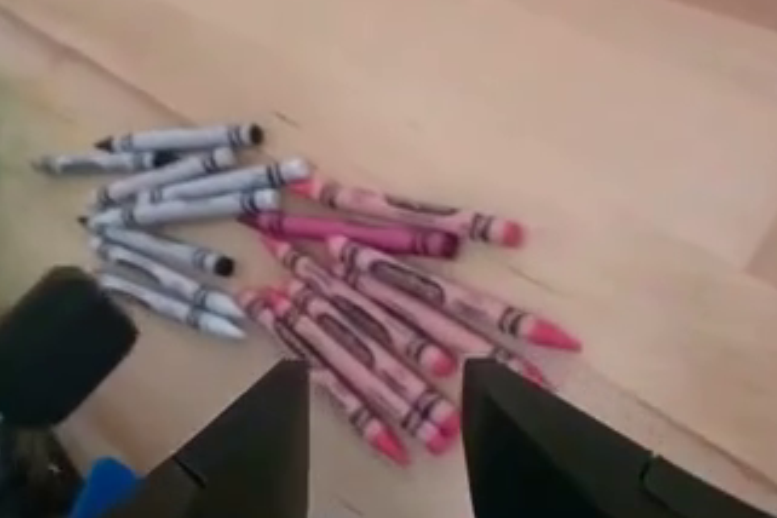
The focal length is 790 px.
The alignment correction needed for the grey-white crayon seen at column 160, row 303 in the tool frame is 77 mm to the left and 80 mm down.
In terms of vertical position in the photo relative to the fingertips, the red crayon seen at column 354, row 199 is further up.
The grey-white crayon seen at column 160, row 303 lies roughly 233 mm from the fingertips.
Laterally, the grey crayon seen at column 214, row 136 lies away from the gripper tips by 54 mm to the left.
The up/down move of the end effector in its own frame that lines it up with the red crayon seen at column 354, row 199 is 27 mm down.
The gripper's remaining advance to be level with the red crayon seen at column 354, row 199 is 180 mm.
